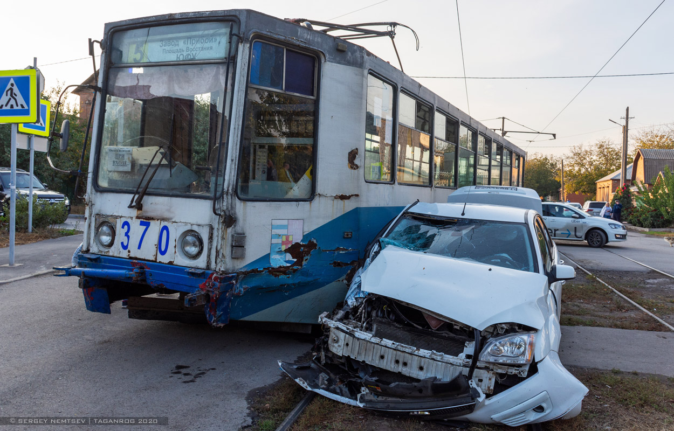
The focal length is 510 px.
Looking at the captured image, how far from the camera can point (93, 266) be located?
4949 millimetres

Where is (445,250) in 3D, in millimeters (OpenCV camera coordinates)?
(1062, 342, 5035)

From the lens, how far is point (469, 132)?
34.7 ft

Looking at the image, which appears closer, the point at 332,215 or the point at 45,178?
the point at 332,215

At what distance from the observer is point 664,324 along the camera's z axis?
702 cm

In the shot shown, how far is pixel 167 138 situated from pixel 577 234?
55.8 feet

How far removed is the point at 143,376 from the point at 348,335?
74.7 inches

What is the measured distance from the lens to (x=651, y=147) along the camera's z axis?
63.6 m

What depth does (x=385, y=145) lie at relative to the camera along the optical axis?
253 inches

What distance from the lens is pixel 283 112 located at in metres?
5.00

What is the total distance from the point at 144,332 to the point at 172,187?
78.8 inches

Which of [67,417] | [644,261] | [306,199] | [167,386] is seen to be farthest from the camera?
[644,261]

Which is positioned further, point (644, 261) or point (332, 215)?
point (644, 261)

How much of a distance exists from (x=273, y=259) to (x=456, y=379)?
2093 millimetres

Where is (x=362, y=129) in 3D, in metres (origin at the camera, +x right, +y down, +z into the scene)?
(0.28, -0.97, 5.75)

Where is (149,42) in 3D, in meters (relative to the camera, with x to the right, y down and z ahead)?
(-1.83, -1.69, 5.00)

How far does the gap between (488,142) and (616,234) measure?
335 inches

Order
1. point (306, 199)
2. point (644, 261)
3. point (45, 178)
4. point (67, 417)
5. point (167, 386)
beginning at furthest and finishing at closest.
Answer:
point (45, 178), point (644, 261), point (306, 199), point (167, 386), point (67, 417)

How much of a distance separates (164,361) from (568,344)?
4.54 meters

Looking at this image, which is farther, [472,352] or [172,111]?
[172,111]

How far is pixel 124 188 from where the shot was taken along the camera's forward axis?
504 cm

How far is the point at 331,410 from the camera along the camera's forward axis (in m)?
3.89

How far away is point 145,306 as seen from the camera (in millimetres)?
5109
